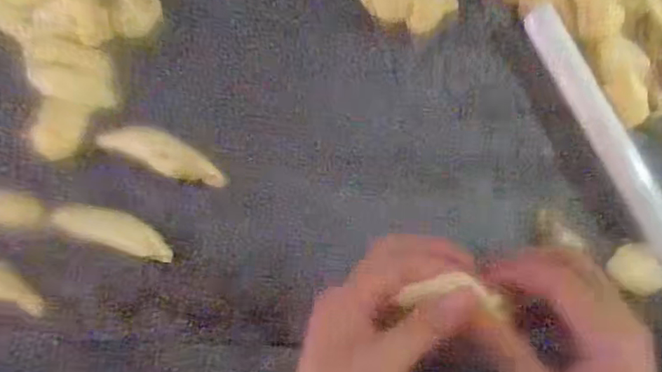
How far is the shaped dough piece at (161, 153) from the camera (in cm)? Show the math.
Edge pixels: (104, 132), (226, 185)
Actual size ~ 10.1 cm
Size in the image = sqrt((226 - 104)**2 + (185 - 132)**2) = 133 px
Focal length ~ 550 px
Depth = focal length * actual size / size in the image = 550 * 10.1 / 133 = 41.8 cm
